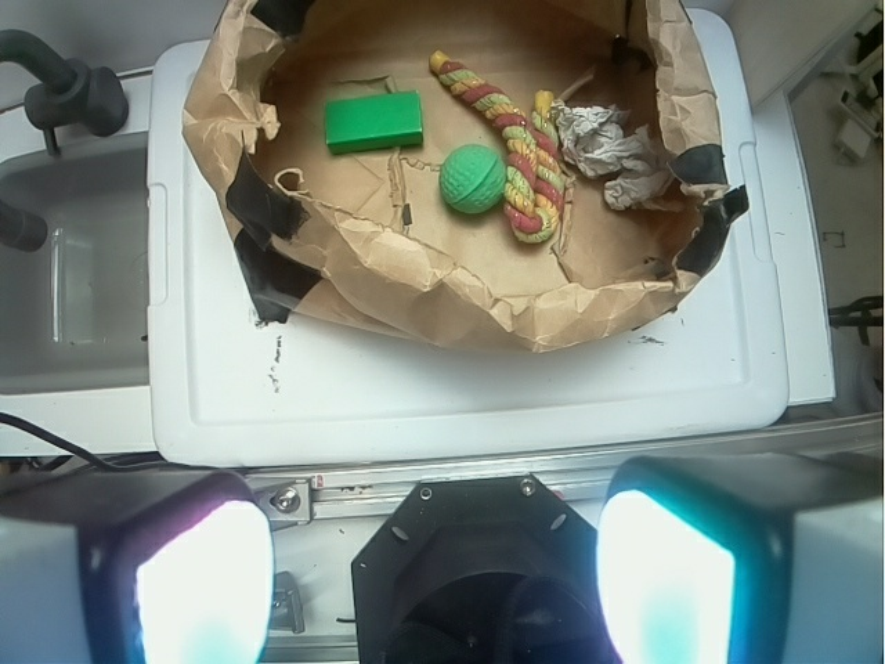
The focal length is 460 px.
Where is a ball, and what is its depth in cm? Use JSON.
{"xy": [473, 180], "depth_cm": 26.4}
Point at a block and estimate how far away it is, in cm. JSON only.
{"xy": [374, 123], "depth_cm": 28.8}
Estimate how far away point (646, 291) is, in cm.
19.5
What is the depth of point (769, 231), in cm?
28.8
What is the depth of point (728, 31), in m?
0.297
